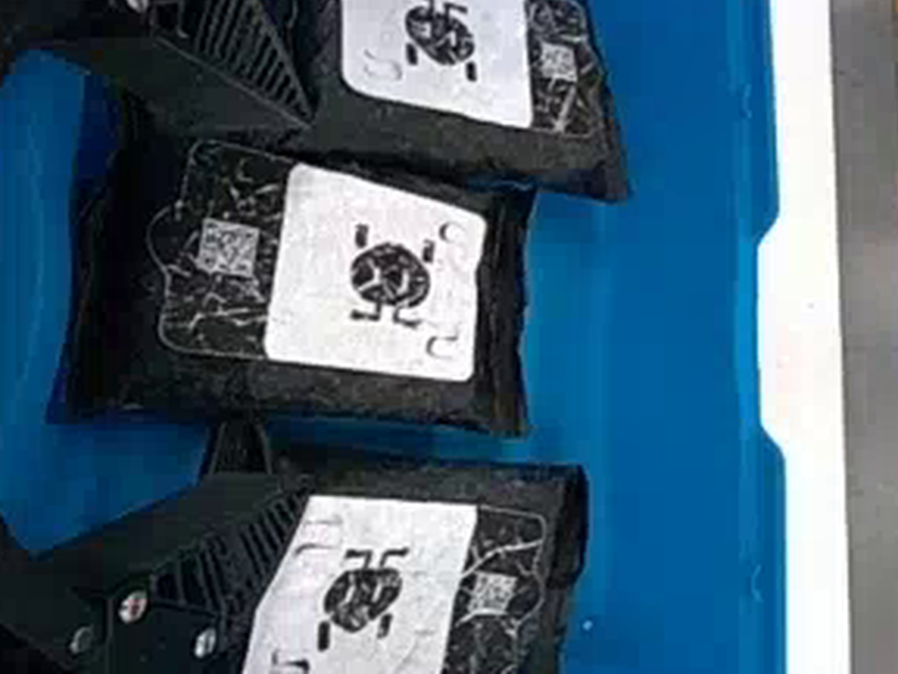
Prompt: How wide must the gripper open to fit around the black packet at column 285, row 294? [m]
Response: 0.073 m

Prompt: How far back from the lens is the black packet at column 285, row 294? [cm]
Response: 19.8 cm

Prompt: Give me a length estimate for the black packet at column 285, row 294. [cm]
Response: 13.5 cm

